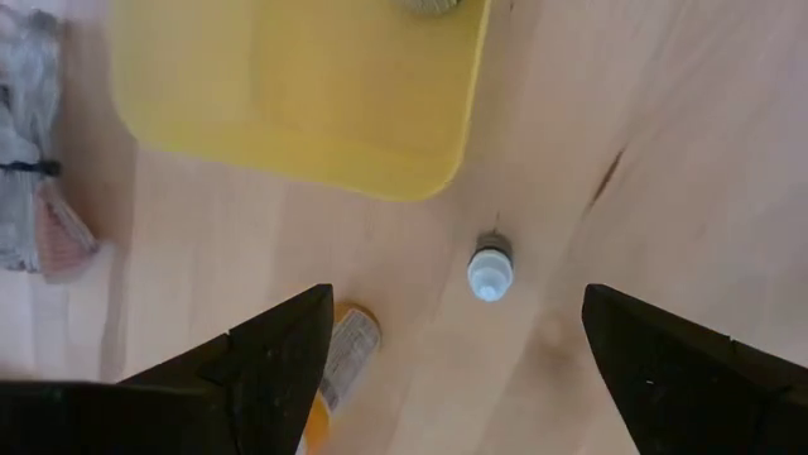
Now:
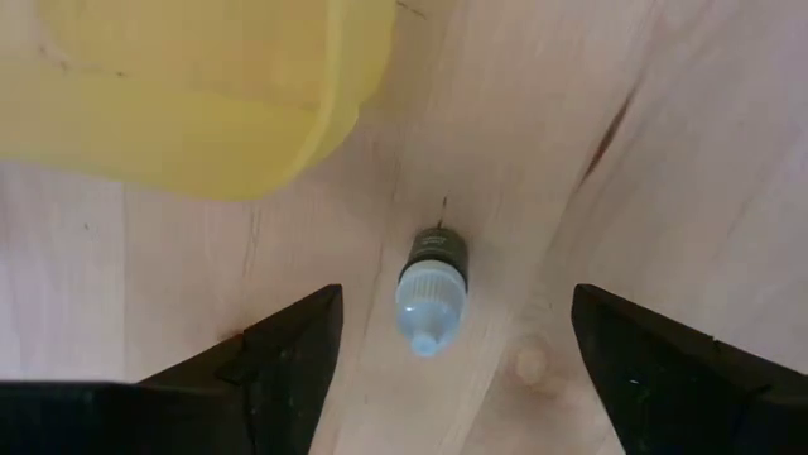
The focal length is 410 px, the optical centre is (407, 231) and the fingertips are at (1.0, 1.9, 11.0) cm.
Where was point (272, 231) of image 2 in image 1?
[381, 229]
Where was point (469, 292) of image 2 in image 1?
[512, 277]
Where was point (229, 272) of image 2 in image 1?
[346, 254]
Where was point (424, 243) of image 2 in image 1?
[484, 241]
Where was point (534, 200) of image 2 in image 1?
[558, 216]
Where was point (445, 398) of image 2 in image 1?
[490, 355]
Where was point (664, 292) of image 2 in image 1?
[649, 281]
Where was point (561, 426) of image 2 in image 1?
[572, 383]
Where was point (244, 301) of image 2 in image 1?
[354, 275]
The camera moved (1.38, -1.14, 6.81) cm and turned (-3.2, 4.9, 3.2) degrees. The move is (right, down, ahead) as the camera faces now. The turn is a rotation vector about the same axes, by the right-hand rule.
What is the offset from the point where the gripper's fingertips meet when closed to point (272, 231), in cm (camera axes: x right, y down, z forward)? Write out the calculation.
Match in image 1: (381, 229)
Lens distortion: small
Corrected for the turn = (381, 229) rotated by (3.2, -4.9, -3.2) degrees = (345, 208)
Parallax in x = 345 - 272 = 73 px
Pixels from centre = 345 - 407 = -62 px
Depth = (focal length * move right - pixels from centre * move ahead) / parallax = (410 * 1.38 - (-62) * 6.81) / 73 = (565.8 - (-422.22)) / 73 = 988.02 / 73 = 13.5 cm
Right of the camera = (x - centre x) * depth / focal length = (272 - 407) * 13.5 / 410 = -4.4 cm
Down from the camera = (y - centre y) * depth / focal length = (231 - 231) * 13.5 / 410 = 0.0 cm
Offset = (right, down, depth) - fingertips = (-4.4, 0.0, 13.5) - (1.0, 1.9, 11.0) = (-5.4, -1.9, 2.5) cm
If I closed now, would that point be between the fingertips? no
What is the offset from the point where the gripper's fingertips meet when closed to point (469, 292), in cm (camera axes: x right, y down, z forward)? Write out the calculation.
Match in image 1: (512, 277)
Lens distortion: small
Corrected for the turn = (512, 277) rotated by (3.2, -4.9, -3.2) degrees = (477, 248)
Parallax in y = 248 - 292 = -44 px
Pixels from centre = 248 - 231 = 17 px
Depth = (focal length * move down - pixels from centre * move ahead) / parallax = (410 * (-1.14) - 17 * 6.81) / (-44) = (-467.4 - 115.77) / (-44) = -583.17 / (-44) = 13.3 cm
Right of the camera = (x - centre x) * depth / focal length = (469 - 407) * 13.3 / 410 = 2.0 cm
Down from the camera = (y - centre y) * depth / focal length = (292 - 231) * 13.3 / 410 = 2.0 cm
Offset = (right, down, depth) - fingertips = (2.0, 2.0, 13.3) - (1.0, 1.9, 11.0) = (1.0, 0.1, 2.3) cm
If I closed now, would that point be between the fingertips? no
